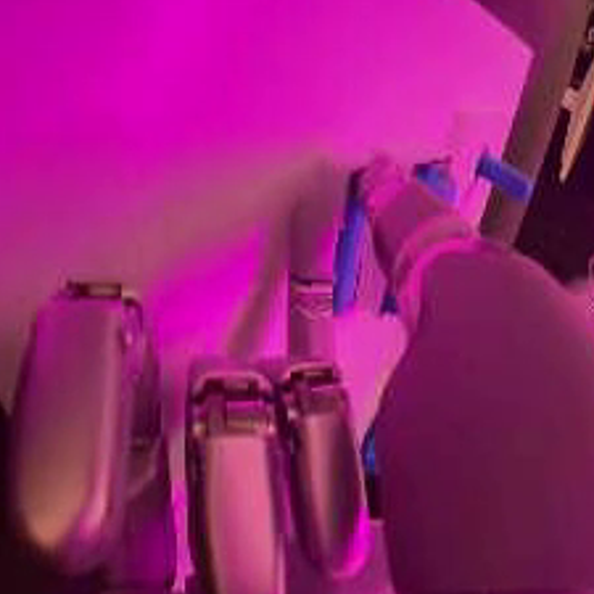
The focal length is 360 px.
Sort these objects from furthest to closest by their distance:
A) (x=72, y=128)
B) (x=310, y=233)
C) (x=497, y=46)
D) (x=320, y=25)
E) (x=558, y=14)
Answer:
(x=558, y=14)
(x=497, y=46)
(x=310, y=233)
(x=320, y=25)
(x=72, y=128)

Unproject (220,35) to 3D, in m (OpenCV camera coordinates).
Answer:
(-0.021, -0.052, 0.082)

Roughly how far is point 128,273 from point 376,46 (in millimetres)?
105

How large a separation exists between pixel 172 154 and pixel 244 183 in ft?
0.085

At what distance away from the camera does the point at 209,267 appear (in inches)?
4.39

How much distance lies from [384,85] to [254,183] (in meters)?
0.065

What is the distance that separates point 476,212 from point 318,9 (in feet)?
0.870

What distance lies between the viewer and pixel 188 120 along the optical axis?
8.6cm

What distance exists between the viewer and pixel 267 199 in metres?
0.118

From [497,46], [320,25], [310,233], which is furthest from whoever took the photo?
[497,46]

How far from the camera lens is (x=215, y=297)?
0.389ft

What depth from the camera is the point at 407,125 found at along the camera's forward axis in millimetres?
157

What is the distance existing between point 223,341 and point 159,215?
0.162 feet

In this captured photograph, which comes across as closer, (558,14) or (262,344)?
(262,344)

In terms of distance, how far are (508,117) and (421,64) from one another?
0.190 m

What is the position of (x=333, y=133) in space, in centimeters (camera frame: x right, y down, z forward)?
(1.2, -4.8, 12.5)

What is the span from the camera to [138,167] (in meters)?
0.082

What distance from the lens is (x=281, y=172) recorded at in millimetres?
117

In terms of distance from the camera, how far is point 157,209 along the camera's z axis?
91 mm

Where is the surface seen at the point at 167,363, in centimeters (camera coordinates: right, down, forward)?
(-4.3, 1.7, 11.4)

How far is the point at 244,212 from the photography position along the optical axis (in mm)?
113

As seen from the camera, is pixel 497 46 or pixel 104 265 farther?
pixel 497 46
